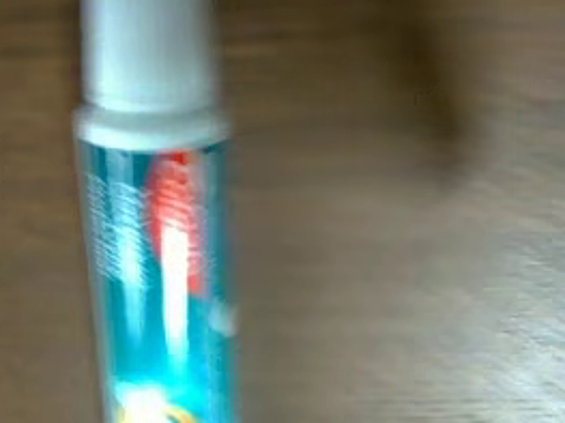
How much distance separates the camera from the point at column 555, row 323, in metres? 0.133 m
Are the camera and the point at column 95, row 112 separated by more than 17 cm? nope
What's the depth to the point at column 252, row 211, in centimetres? 12.8 cm
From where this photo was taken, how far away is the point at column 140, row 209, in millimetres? 104 mm
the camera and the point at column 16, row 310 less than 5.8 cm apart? nope
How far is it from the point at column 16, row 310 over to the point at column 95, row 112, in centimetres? 5.8 cm
